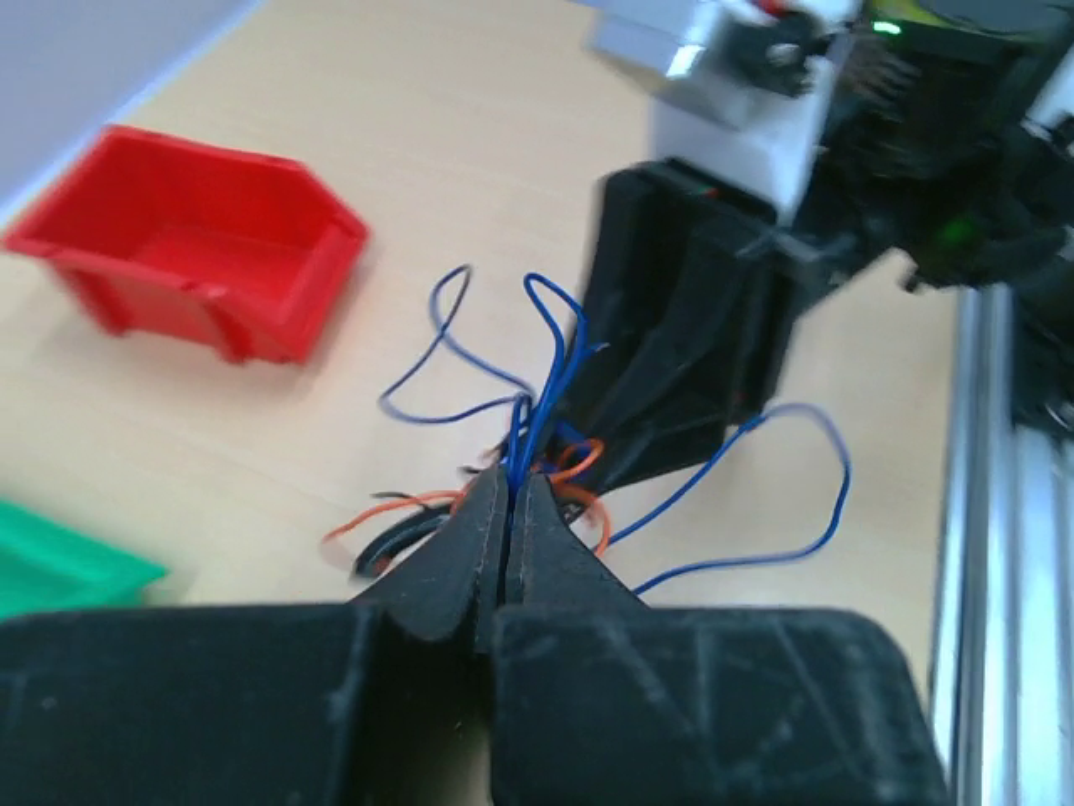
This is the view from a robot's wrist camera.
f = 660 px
The physical width of the red bin comes out to 13 cm.
In camera coordinates, the red bin has a depth of 49 cm.
